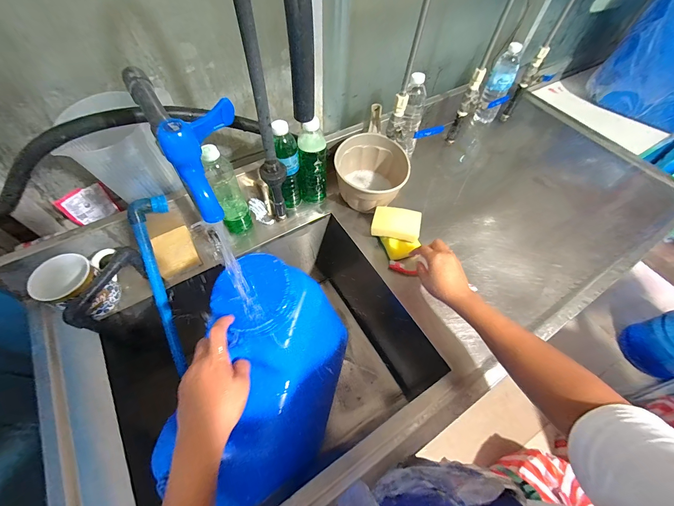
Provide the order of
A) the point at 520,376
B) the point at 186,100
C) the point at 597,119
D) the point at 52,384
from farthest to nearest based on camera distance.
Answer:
the point at 597,119 → the point at 186,100 → the point at 52,384 → the point at 520,376

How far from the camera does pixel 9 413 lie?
58.2 centimetres

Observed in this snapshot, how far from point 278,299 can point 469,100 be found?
0.714 m

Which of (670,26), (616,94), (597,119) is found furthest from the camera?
(597,119)

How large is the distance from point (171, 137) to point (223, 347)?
24.4 centimetres

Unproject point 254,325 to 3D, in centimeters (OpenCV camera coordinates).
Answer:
(-11.1, 9.8, 38.7)

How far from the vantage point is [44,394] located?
477 mm

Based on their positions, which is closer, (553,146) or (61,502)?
(61,502)

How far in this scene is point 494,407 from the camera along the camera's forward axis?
49.93 inches

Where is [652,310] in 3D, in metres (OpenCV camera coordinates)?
(1.723, 0.311, 1.573)

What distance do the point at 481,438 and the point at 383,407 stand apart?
2.434 feet

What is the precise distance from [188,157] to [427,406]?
1.670 ft

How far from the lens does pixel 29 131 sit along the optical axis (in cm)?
49.7

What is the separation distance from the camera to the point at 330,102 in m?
0.726

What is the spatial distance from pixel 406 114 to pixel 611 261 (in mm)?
587

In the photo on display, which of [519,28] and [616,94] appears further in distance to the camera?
[616,94]

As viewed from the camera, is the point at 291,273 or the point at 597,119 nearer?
the point at 291,273

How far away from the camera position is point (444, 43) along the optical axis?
2.544 feet

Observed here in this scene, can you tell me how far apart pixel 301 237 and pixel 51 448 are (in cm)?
56.0

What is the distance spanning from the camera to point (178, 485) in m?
0.273

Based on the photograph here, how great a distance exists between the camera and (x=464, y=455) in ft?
3.952

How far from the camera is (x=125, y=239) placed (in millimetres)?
599

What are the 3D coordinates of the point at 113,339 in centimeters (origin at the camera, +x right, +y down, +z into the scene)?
(-42.7, 16.6, 55.2)
